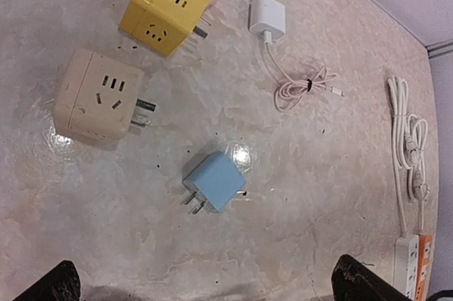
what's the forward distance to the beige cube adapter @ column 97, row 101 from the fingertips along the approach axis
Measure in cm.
12.5

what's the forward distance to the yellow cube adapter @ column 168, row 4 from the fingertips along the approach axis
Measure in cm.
19.2

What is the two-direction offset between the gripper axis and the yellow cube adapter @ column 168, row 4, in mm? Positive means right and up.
[-28, 80]

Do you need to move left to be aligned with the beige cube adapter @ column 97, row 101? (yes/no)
yes

